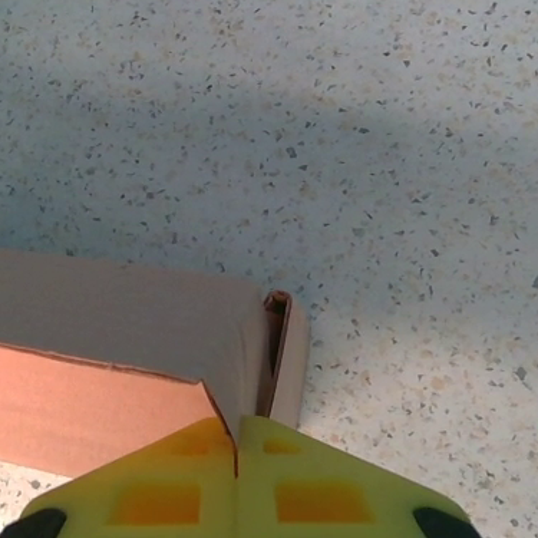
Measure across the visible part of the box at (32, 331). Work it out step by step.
Actual size ≈ 4.5 cm
Opposite edges: (17, 464), (41, 254)
Size in pixels = √((41 − 17)² + (464 − 254)²) = 211 px
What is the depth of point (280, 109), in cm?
22.2
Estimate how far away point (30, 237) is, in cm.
23.5
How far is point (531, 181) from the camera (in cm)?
19.7
